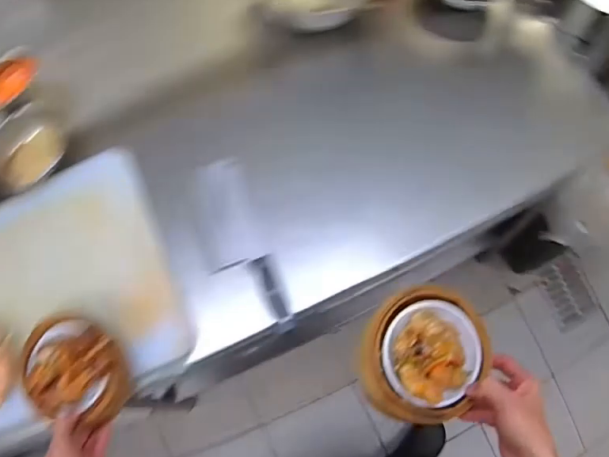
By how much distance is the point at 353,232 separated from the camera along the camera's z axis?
0.725 meters

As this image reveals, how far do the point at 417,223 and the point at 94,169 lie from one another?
0.511 meters

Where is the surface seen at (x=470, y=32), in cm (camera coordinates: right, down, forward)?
(31.7, -37.0, 83.3)

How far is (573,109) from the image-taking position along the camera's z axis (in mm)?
804

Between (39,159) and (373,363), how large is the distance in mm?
576

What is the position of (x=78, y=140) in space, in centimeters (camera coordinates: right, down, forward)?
(-35.5, -14.1, 70.2)

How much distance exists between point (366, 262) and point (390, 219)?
93 mm

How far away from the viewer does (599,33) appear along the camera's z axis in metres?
0.787

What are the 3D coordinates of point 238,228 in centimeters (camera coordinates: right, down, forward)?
(-9.5, 0.0, 70.1)

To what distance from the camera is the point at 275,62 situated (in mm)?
823

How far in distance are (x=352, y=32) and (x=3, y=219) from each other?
68.1 cm

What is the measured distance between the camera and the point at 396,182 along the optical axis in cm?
77.2

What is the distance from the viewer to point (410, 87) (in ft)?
2.681

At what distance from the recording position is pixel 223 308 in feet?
2.095

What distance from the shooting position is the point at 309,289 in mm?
657

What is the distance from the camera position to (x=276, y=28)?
828mm
